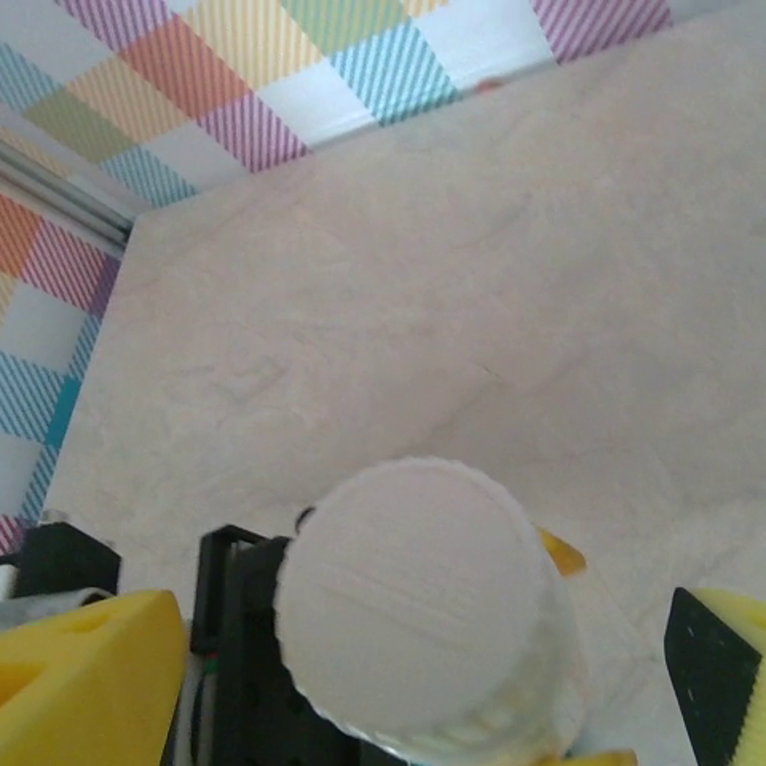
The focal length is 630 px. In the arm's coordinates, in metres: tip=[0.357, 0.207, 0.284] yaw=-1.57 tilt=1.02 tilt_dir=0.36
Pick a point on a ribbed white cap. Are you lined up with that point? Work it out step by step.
Ribbed white cap: pixel (415, 599)
Where the gripper would land if lowered vertically: (425, 621)
Gap right in the image ≈ 0.002 m
Gap up in the image ≈ 0.002 m
Image right, in the arm's axes = (cos(yaw), sin(yaw)) = (cos(-1.57), sin(-1.57)) = (0.001, -1.000)
Image up, in the arm's axes = (-sin(yaw), cos(yaw)) = (1.000, 0.001)
Move = gap right × image right + gap up × image up = 0.002 × (0.001, -1.000) + 0.002 × (1.000, 0.001) = (0.002, -0.002) m
Target = tip + move = (0.357, 0.207) + (0.002, -0.002) = (0.359, 0.205) m
Length of the move = √(0.002² + (-0.002)²) = 0.003 m
Lined up (within 0.02 m)? 0.003 < 0.02, so yes
